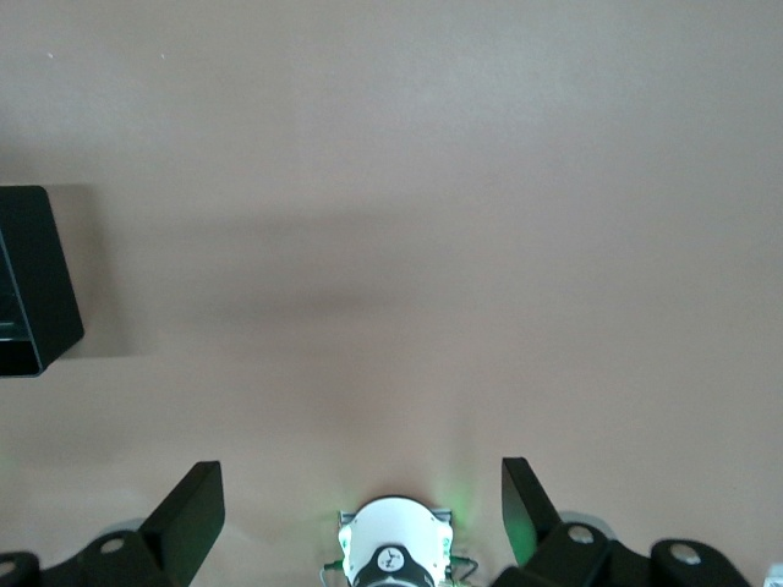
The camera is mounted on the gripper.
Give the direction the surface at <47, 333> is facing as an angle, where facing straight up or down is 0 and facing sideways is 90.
83°.
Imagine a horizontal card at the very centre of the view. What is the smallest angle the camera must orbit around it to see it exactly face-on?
18°.
